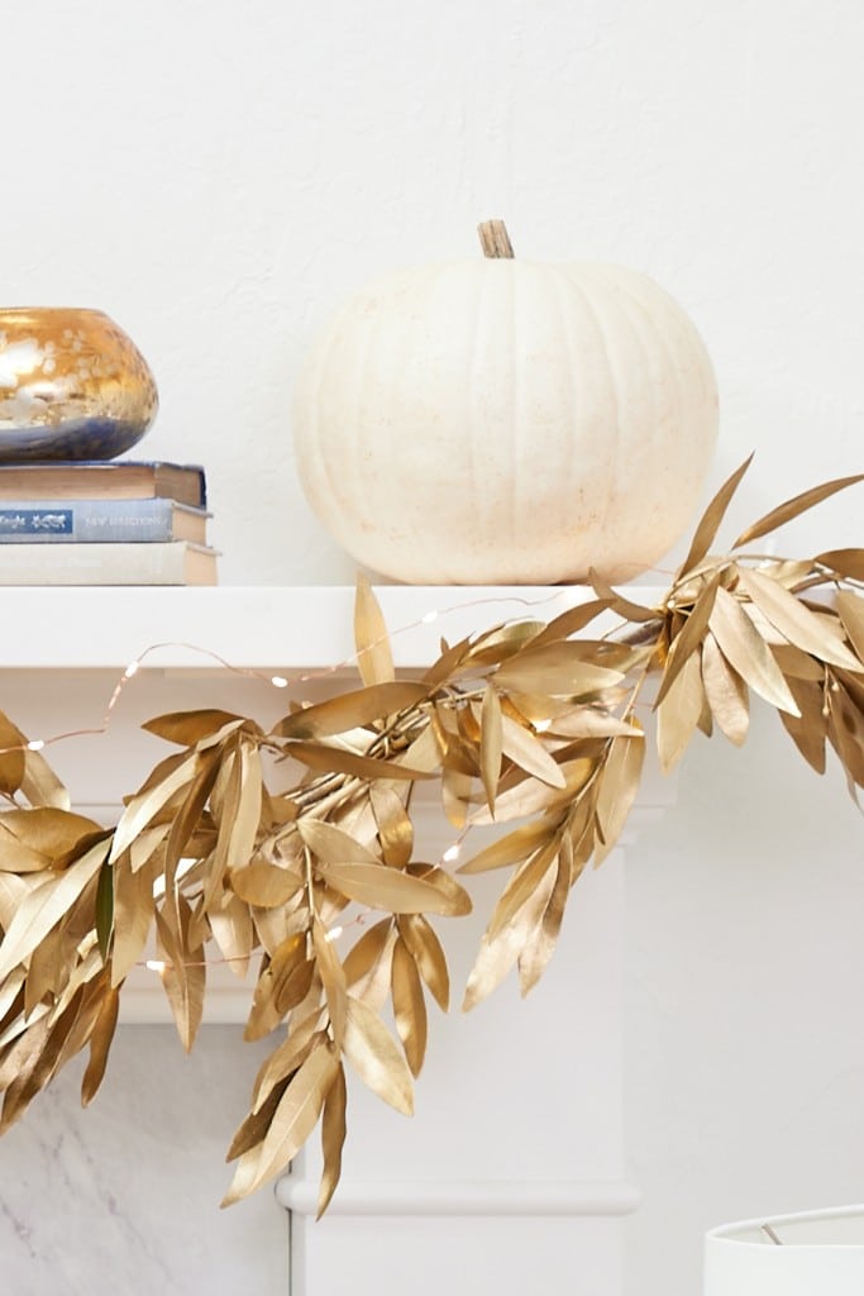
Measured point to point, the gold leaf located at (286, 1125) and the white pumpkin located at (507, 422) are 0.44 metres apart.
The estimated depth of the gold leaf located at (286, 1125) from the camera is 1.15 metres.
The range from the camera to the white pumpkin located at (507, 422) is 1.31 metres.
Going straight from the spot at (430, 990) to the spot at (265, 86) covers 0.72 metres.
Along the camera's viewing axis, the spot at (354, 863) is 1.14 metres out.
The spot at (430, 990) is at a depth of 1.27 metres.
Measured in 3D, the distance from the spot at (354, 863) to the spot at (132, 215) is 0.66 metres.
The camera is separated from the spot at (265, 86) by 1.61 metres.
